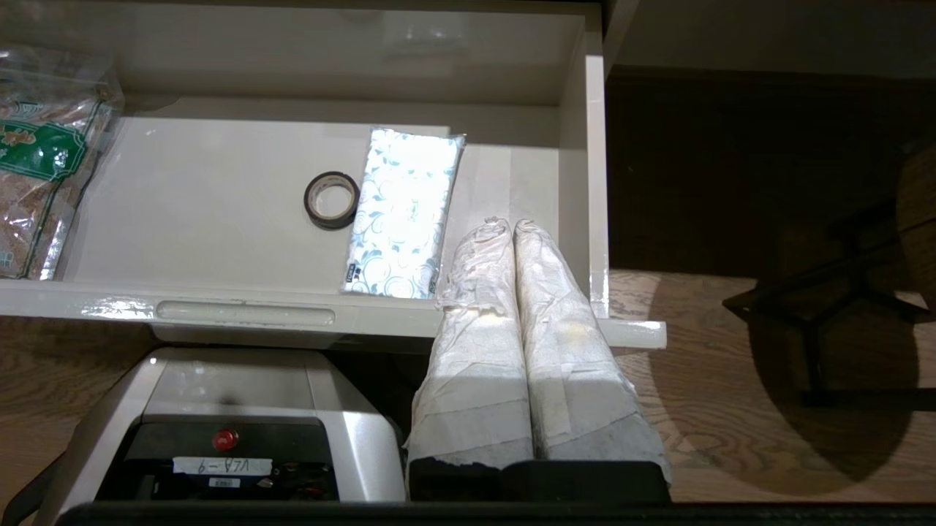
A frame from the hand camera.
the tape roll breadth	6.4 cm.
